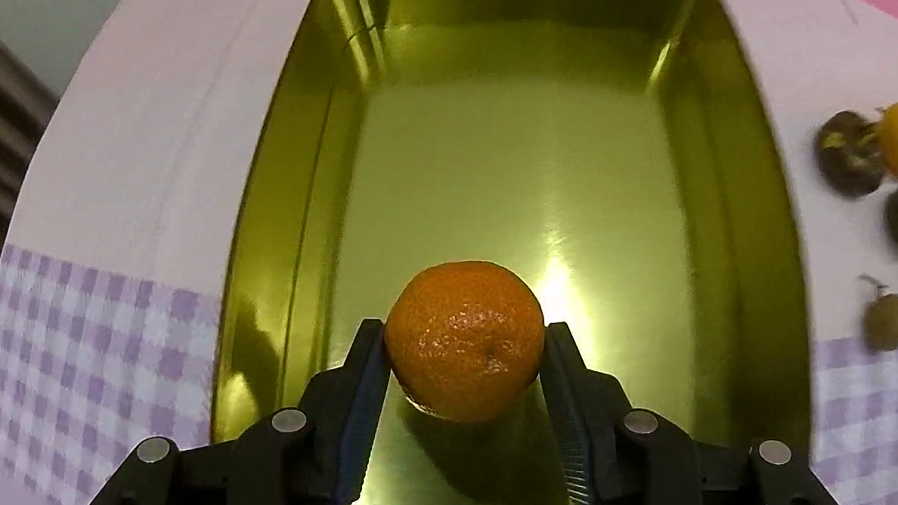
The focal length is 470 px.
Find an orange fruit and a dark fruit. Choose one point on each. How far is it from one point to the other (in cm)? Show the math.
Orange fruit: at (466, 326), depth ≈ 10.4 cm
Dark fruit: at (848, 152), depth ≈ 15.9 cm
Gap across the image ≈ 18.7 cm
Depth gap = 15.9 − 10.4 = 5.5 cm
Distance = √(gap across the image² + depth gap²) = √(18.7² + 5.5²) = 19.5 cm
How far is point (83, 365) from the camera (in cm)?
16.4
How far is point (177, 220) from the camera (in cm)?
19.0
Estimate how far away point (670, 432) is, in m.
0.070
